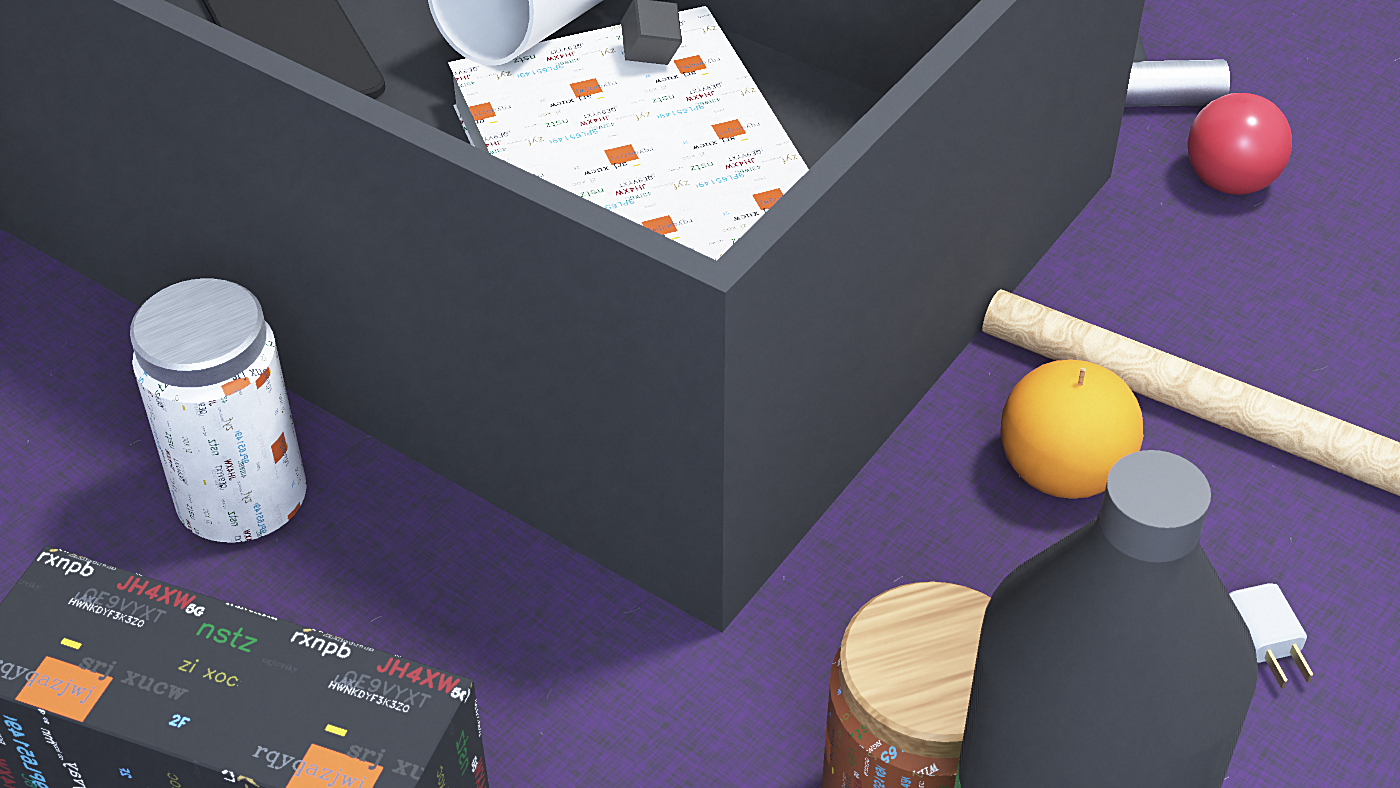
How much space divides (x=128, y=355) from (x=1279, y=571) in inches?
23.68

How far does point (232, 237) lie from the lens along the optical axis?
97.2 cm

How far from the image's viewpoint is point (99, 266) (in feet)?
3.541

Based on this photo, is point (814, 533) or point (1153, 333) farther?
point (1153, 333)

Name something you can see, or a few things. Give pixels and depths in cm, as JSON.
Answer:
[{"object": "block", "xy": [651, 31], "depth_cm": 114.1}, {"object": "charger", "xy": [1272, 628], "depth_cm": 90.9}]

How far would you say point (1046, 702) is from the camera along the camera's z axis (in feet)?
2.004

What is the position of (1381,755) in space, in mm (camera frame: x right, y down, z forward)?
(303, 161, 881)

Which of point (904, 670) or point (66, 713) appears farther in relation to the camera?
point (904, 670)

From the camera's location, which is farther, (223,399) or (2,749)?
(223,399)

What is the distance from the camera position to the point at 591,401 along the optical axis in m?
0.872

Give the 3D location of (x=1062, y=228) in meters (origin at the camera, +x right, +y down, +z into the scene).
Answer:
(0.204, -0.093, 1.115)

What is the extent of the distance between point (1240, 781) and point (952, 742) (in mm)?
197

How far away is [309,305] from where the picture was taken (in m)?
0.968

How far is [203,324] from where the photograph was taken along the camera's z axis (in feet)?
2.929

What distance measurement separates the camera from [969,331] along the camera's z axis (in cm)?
105.2

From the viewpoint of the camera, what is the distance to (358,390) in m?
0.992

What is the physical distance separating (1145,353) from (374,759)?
53.3 centimetres

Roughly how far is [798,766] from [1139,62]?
52.5cm
